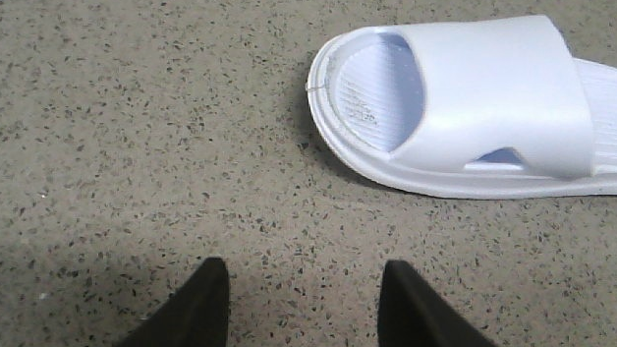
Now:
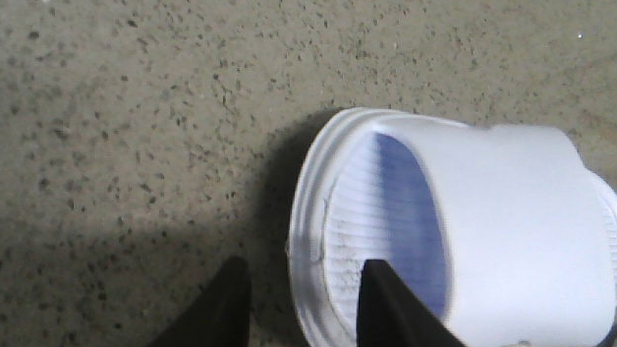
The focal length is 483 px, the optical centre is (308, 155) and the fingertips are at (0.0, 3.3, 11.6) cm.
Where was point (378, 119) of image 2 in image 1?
[382, 27]
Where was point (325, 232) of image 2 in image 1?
[334, 80]
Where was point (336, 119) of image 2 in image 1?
[350, 31]
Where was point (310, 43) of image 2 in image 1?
[339, 2]
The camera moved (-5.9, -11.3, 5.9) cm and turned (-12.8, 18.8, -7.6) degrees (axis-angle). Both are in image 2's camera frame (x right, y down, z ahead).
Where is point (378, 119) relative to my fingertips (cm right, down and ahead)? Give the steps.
In image 1: (382, 27)
Lens distortion: small
With the camera's turn undone = (382, 27) rotated by (12.8, -18.8, 7.6) degrees = (247, -97)
Parallax in y = -97 - 119 = -216 px
Pixels from centre = -97 - 155 = -252 px
Depth = (focal length × move down - pixels from centre × move ahead) / parallax = (483 × (-11.3) - (-252) × 5.9) / (-216) = (-5457.9 - (-1486.8)) / (-216) = -3971.1 / (-216) = 18.4 cm
Right of the camera = (x - centre x) × depth / focal length = (378 - 308) × 18.4 / 483 = 2.7 cm
Down from the camera = (y - centre y) × depth / focal length = (119 - 155) × 18.4 / 483 = -1.4 cm
From the fingertips = (right, down, depth) - fingertips = (2.7, -1.4, 18.4) - (0.0, 3.3, 11.6) = (2.7, -4.7, 6.8) cm
Would the fingertips close on that exact spot? no
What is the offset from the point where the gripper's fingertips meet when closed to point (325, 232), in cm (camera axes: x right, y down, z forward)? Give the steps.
In image 1: (334, 80)
Lens distortion: small
With the camera's turn undone = (334, 80) rotated by (12.8, -18.8, 7.6) degrees = (187, -49)
Parallax in y = -49 - 232 = -281 px
Pixels from centre = -49 - 155 = -204 px
Depth = (focal length × move down - pixels from centre × move ahead) / parallax = (483 × (-11.3) - (-204) × 5.9) / (-281) = (-5457.9 - (-1203.6)) / (-281) = -4254.3 / (-281) = 15.1 cm
Right of the camera = (x - centre x) × depth / focal length = (325 - 308) × 15.1 / 483 = 0.5 cm
Down from the camera = (y - centre y) × depth / focal length = (232 - 155) × 15.1 / 483 = 2.4 cm
From the fingertips = (right, down, depth) - fingertips = (0.5, 2.4, 15.1) - (0.0, 3.3, 11.6) = (0.5, -0.9, 3.5) cm
Would the fingertips close on that exact spot? no
